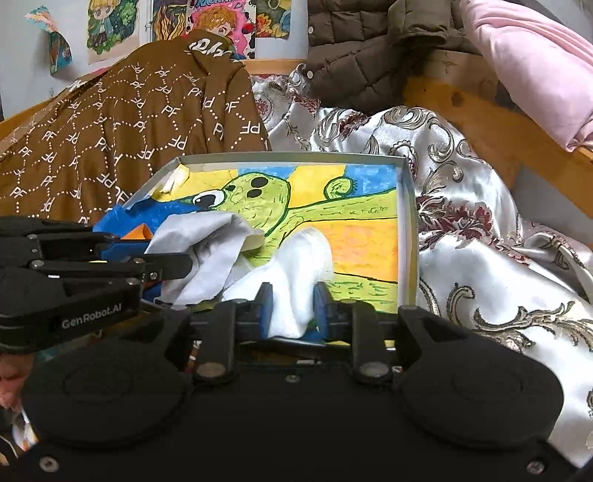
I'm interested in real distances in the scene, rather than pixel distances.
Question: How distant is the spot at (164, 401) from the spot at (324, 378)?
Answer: 3.7 cm

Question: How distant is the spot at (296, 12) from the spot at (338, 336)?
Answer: 108.1 cm

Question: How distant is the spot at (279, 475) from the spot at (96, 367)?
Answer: 5.1 cm

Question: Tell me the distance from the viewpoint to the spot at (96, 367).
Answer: 5.0 cm

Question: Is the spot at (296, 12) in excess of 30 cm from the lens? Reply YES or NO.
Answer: YES

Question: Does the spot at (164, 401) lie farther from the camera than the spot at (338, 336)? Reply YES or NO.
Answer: NO

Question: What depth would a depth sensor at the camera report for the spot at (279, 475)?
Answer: 3.4 cm

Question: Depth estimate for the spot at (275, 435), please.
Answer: 4.2 cm

